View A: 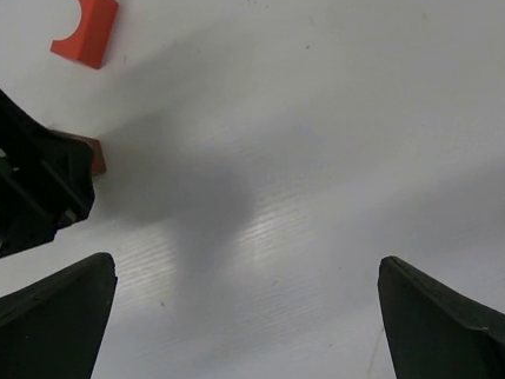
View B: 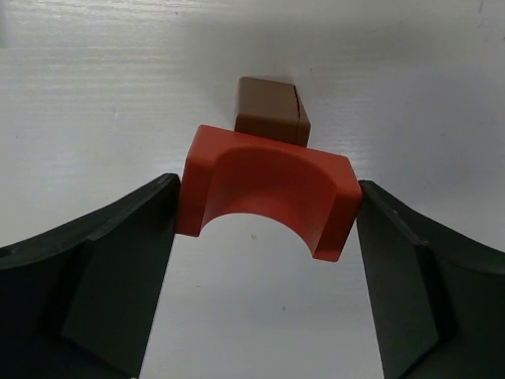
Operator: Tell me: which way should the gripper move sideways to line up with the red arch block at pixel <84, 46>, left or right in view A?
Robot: Left.
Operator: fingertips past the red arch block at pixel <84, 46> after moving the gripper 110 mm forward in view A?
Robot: No.
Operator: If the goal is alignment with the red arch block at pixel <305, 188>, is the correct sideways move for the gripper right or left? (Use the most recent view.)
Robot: Right.
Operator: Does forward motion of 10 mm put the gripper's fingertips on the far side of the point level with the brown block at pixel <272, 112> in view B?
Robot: No.
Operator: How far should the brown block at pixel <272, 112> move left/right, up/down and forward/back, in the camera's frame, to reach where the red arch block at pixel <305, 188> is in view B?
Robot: Right 12 mm / down 28 mm / back 18 mm.
